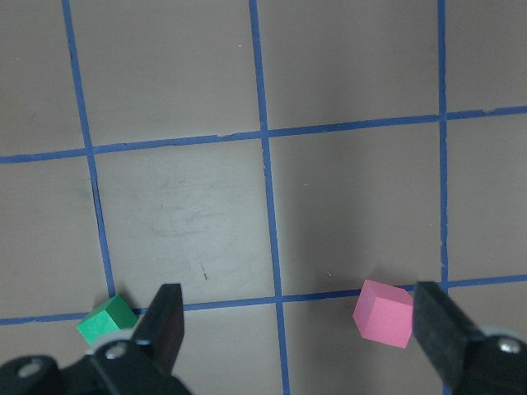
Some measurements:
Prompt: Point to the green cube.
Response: (x=106, y=320)

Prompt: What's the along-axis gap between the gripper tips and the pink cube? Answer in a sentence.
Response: The forward offset of the pink cube from the gripper's fingertips along the approach axis is 31 cm.

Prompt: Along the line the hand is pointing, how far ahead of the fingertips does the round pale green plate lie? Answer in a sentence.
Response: I don't see the round pale green plate anywhere in the frame.

